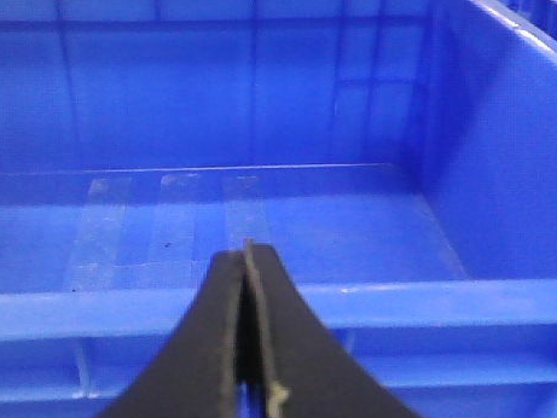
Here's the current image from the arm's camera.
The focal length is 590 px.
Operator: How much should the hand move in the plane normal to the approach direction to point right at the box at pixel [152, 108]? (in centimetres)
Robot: 6.0 centimetres to the left; 6.3 centimetres down
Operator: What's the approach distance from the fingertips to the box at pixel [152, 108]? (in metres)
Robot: 0.307 metres
